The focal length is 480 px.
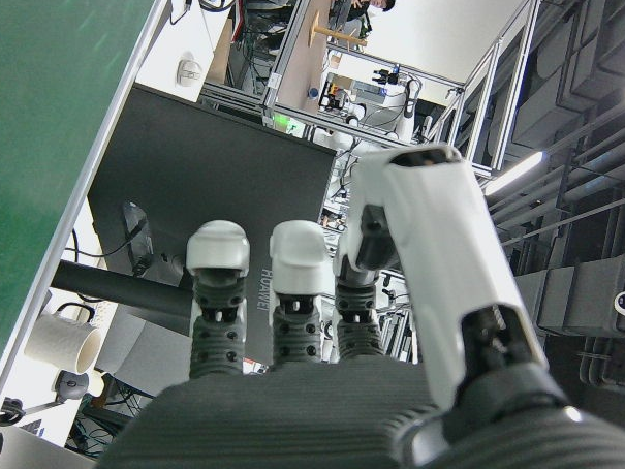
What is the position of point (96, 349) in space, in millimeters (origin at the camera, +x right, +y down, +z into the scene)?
(-406, 217, 901)

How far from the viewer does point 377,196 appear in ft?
0.381

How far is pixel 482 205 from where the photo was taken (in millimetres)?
102

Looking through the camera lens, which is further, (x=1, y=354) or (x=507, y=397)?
(x=1, y=354)

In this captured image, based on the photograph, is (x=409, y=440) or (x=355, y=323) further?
(x=355, y=323)

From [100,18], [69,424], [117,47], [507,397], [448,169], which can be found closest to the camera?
[507,397]

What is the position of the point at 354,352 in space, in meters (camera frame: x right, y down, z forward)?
(0.017, 0.047, 0.188)

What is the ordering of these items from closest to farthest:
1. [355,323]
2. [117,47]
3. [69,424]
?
[355,323], [117,47], [69,424]

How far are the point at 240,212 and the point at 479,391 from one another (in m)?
0.522

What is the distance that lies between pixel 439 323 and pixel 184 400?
56mm

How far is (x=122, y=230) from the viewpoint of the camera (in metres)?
0.688

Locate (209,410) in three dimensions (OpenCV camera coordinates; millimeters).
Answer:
(-21, 36, 97)

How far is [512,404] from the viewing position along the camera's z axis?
78 mm

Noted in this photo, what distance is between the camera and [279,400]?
0.101 metres

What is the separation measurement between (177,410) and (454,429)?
2.16 inches

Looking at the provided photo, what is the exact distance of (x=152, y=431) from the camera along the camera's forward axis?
0.308ft

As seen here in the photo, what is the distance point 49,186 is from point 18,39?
0.255 ft

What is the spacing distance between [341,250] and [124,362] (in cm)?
169.1

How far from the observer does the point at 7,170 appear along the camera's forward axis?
0.673 ft

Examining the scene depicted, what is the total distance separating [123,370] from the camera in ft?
5.396

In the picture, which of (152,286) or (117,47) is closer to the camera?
(117,47)

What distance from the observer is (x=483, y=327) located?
86 mm
